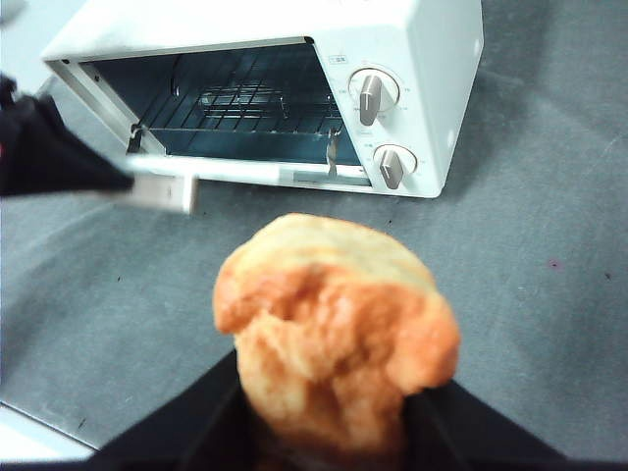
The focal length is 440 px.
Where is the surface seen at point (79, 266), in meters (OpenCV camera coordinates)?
(-0.297, 0.040, 0.546)

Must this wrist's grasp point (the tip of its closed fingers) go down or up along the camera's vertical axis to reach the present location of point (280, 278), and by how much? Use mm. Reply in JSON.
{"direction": "up", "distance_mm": 22}

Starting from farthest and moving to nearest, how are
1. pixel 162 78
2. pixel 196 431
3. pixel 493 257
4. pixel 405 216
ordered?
pixel 162 78
pixel 405 216
pixel 493 257
pixel 196 431

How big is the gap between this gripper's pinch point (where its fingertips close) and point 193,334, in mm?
344

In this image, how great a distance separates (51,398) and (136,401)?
10.7 centimetres

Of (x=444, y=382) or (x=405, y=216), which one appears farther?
(x=405, y=216)

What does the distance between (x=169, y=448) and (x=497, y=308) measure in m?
0.328

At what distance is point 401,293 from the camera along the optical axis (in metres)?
0.082

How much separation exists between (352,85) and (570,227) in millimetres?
217

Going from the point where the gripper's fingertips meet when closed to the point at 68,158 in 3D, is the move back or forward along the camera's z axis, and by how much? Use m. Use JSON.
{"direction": "forward", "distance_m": 0.159}

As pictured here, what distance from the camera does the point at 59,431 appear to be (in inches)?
16.80

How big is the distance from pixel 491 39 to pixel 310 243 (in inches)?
20.81

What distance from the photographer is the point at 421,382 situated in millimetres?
86

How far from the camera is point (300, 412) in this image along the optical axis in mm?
79

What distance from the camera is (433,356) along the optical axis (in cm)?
8.1

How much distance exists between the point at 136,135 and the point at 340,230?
468mm

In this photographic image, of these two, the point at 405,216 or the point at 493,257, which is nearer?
the point at 493,257

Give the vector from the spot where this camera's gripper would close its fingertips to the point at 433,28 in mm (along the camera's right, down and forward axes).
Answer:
(75, -170, 180)

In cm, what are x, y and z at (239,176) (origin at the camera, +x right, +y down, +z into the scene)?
(-8.9, -6.3, 47.9)

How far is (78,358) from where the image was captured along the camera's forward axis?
0.466 meters

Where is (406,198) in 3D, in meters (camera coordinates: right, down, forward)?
(0.084, -0.035, 0.439)

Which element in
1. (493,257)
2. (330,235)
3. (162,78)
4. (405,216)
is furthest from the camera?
(162,78)

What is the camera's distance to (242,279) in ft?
0.272

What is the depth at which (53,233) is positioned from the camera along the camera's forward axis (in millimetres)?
600

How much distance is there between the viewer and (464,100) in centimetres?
42.5

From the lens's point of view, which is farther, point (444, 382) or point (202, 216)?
point (202, 216)

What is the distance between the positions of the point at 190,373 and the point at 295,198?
0.680 ft
